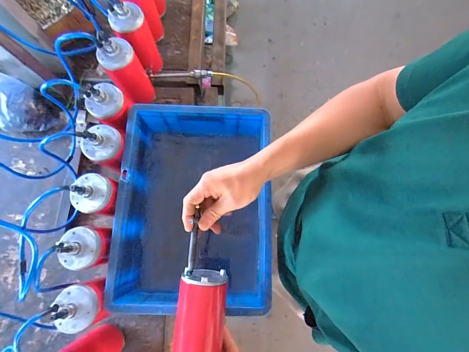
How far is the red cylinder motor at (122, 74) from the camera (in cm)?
60.6
